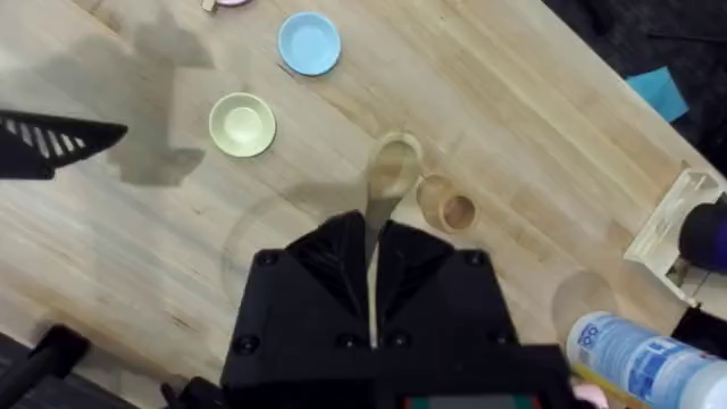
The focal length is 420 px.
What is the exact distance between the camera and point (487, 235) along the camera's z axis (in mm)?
607

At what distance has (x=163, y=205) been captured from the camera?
510 millimetres

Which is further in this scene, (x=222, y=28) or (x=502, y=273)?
(x=502, y=273)

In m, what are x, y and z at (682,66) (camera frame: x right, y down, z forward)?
(1.295, -0.546, 1.711)

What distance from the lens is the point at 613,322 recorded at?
60.3cm

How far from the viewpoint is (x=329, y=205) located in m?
0.554

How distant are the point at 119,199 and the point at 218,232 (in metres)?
0.120

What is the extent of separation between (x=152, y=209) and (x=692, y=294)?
80.0 centimetres

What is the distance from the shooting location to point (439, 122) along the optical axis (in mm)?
583

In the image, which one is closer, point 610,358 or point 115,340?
point 115,340

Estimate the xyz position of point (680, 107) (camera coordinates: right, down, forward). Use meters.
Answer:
(1.287, -0.377, 1.708)

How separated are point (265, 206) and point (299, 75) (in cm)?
17.5

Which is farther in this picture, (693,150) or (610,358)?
(693,150)

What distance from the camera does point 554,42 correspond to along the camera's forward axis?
0.619m

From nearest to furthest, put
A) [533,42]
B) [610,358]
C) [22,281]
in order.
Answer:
[22,281], [610,358], [533,42]

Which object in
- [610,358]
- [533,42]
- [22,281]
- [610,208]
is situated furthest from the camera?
[610,208]

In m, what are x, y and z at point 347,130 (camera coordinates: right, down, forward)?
(-0.029, -0.092, 0.555)

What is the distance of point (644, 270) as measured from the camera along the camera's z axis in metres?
0.673

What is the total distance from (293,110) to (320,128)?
42 millimetres

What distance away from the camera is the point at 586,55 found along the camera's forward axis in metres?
0.632

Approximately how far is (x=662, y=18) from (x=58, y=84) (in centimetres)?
205.0

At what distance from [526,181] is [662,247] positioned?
0.809 ft

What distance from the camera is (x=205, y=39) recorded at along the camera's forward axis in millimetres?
512
